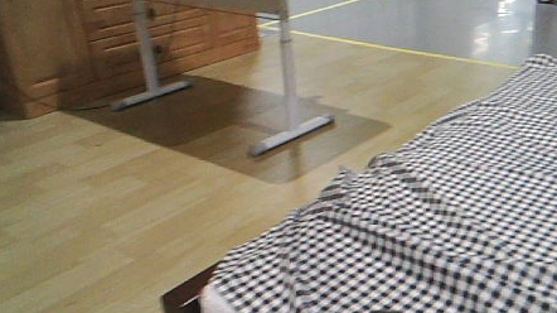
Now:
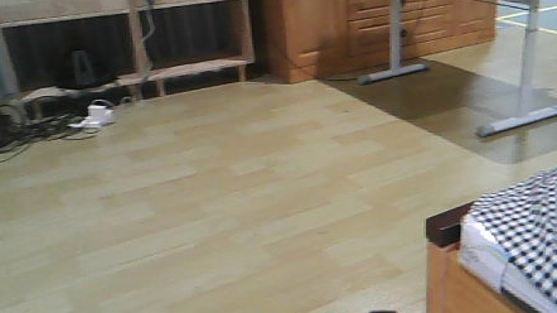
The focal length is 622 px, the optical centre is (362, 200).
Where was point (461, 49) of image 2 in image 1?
[226, 61]
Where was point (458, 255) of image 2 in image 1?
out of view
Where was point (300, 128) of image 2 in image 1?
[41, 173]
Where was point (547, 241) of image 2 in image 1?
[297, 307]
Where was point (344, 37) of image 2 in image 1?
[87, 59]
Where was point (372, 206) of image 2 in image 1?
[134, 257]
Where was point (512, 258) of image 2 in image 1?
out of view
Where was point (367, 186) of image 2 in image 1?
[127, 233]
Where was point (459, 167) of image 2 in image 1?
[232, 194]
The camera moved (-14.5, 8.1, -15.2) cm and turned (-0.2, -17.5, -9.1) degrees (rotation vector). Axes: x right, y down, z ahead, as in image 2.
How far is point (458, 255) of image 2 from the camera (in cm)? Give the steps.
In image 1: out of view, so can't triangulate
Depth ~ 112.2 cm
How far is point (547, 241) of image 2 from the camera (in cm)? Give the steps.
In image 1: (297, 307)
Lens distortion: small
Without the rotation = (297, 307) rotated by (0.2, 17.5, 9.1) degrees = (472, 309)
Parallax in x = 472 - 547 = -75 px
Pixels from centre = 472 - 362 = 110 px
Depth = (focal length * move right - pixels from centre * move ahead) / parallax = (622 * (-14.5) - 110 * (-15.2)) / (-75) = (-9019 - (-1672)) / (-75) = -7347 / (-75) = 98.0 cm
